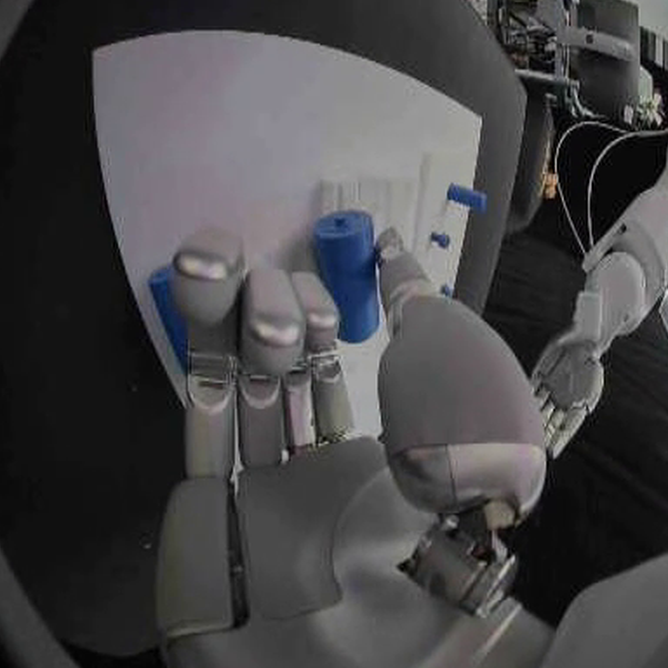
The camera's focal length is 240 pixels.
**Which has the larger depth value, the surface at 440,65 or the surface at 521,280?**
The surface at 521,280.

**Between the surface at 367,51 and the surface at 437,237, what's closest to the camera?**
The surface at 367,51.

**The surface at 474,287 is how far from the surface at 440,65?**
422mm.

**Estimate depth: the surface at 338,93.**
103mm.

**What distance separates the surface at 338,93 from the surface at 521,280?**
2134mm.

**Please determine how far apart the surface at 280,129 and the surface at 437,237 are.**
183mm.

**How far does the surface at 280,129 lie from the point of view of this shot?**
96mm.

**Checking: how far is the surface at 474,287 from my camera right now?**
476mm.

